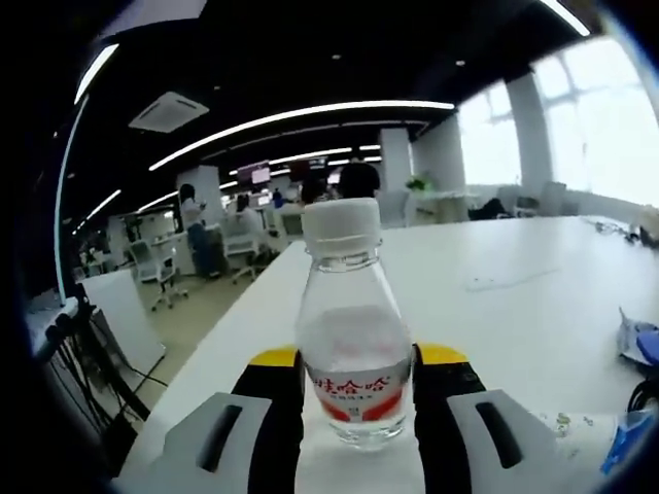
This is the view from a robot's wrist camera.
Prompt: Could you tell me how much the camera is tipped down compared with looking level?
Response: approx. 13 deg

